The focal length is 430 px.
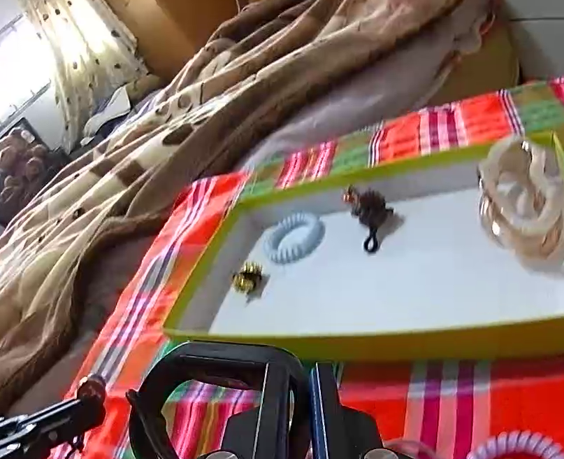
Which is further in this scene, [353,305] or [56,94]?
[56,94]

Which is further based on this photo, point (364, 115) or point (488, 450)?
point (364, 115)

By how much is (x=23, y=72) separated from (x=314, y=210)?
265.1cm

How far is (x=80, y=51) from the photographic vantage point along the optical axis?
2.295m

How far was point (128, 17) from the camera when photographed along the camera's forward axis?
2.211 meters

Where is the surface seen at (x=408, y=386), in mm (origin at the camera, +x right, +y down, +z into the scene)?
(66, 81, 206)

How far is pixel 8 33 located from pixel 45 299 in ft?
7.521

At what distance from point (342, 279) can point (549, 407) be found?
165 mm

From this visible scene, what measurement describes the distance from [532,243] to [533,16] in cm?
77.0

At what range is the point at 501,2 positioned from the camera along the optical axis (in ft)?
2.426

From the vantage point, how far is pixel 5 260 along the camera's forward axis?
117.8 cm

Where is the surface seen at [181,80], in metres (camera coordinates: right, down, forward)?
(-0.339, -0.507, 1.368)

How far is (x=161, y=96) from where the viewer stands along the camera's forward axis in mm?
1424

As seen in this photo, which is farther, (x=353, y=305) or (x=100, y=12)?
(x=100, y=12)

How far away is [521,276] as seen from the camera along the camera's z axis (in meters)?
0.217

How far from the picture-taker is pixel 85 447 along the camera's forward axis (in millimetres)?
290

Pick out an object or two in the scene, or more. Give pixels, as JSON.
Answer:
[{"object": "thick black ring", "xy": [199, 399]}]

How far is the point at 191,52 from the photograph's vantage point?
1.965 m
